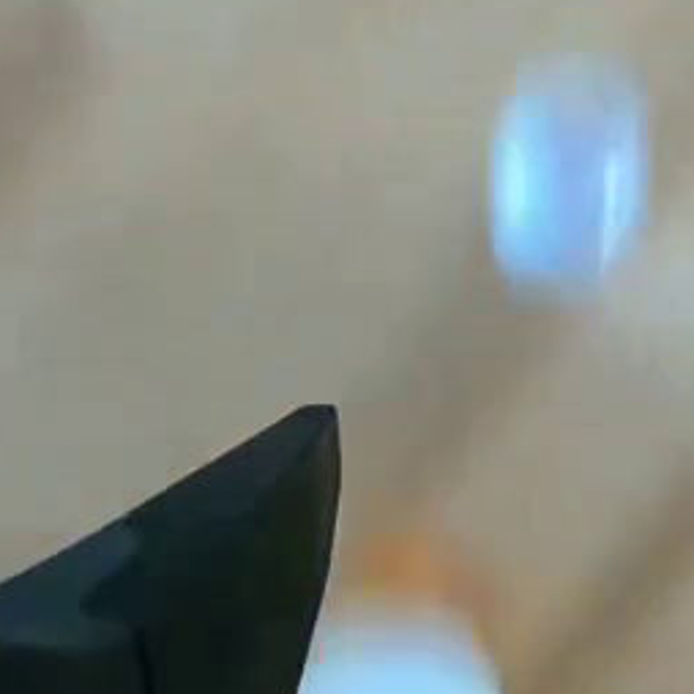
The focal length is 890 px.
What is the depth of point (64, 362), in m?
0.24
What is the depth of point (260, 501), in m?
0.08
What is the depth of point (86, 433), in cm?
23.6
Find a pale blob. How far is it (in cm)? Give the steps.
Position in the image: (561, 203)
Opposite edges: (569, 58), (569, 293)
Span in the image = 293 − 58 = 235 px
Actual span ≈ 6.3 cm
Depth = focal length × actual span ÷ span in the image = 890 × 6.3 ÷ 235 = 23.9 cm
